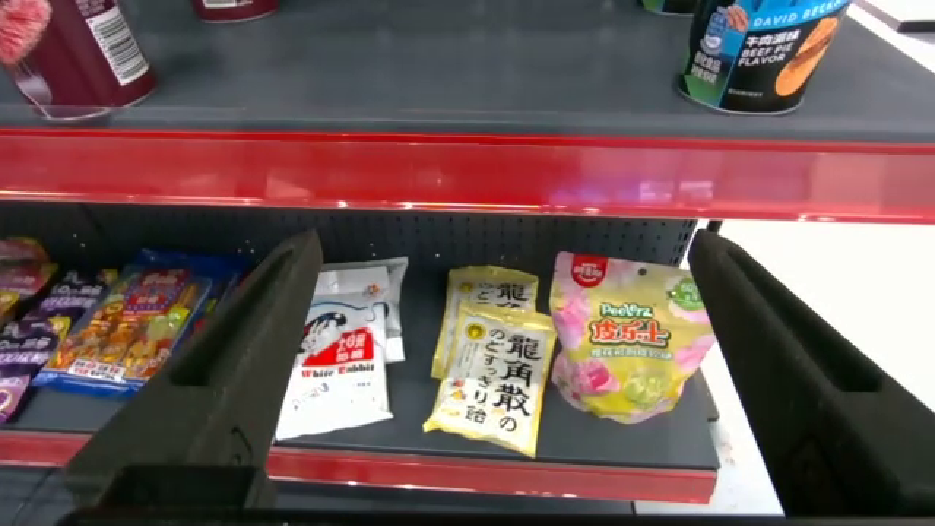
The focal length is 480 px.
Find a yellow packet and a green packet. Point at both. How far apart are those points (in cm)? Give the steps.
Yellow packet: at (494, 364), depth ≈ 60.2 cm
Green packet: at (630, 344), depth ≈ 51.2 cm
Gap in the image plane ≈ 14.6 cm
Depth gap = 60.2 - 51.2 = 9.0 cm
Straight-line distance = √(gap in the image plane² + depth gap²) = √(14.6² + 9.0²) = 17.2 cm
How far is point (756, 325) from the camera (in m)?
0.10
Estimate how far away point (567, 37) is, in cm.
33.1
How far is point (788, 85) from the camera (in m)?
0.23
